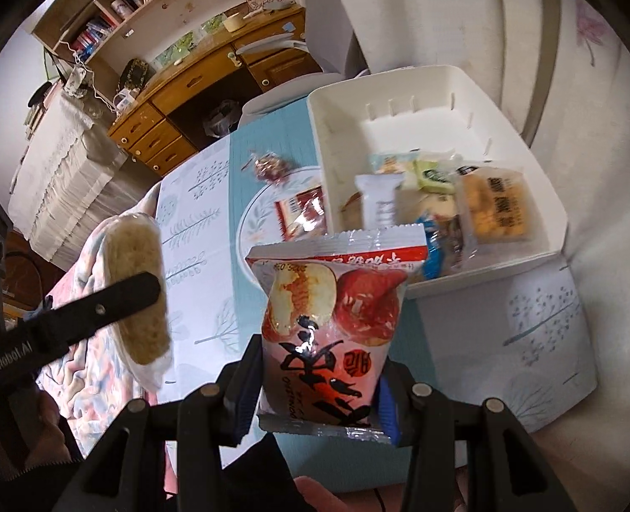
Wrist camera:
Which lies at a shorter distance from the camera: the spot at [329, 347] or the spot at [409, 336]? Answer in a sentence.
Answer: The nearer one is the spot at [329, 347].
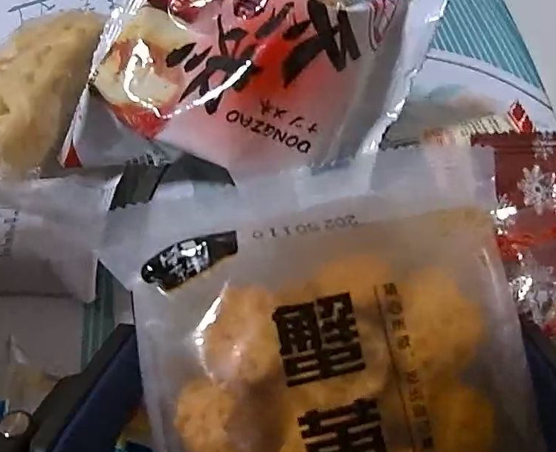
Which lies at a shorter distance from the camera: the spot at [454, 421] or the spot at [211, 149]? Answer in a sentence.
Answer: The nearer one is the spot at [454, 421].
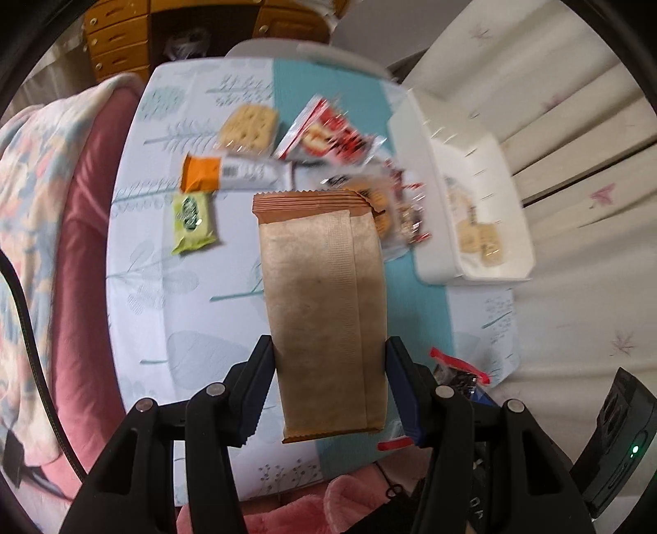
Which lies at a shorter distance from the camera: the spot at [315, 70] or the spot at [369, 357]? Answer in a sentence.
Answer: The nearer one is the spot at [369, 357].
